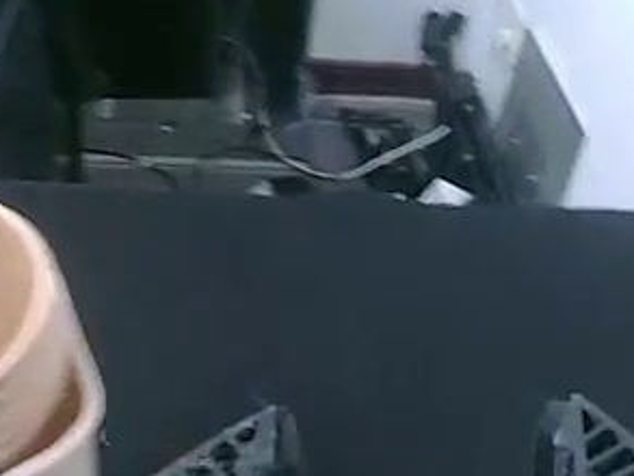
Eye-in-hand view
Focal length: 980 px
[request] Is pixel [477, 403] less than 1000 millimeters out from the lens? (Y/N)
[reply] Y.
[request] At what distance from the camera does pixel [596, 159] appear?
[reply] 1187 millimeters.
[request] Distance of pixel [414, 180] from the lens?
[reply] 1570 millimeters.
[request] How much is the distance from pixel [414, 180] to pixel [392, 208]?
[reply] 1095 millimeters.
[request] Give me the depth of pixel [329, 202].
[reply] 485 millimeters.
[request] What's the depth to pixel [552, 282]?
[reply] 458 millimeters.
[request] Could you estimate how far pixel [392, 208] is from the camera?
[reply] 484 millimeters.
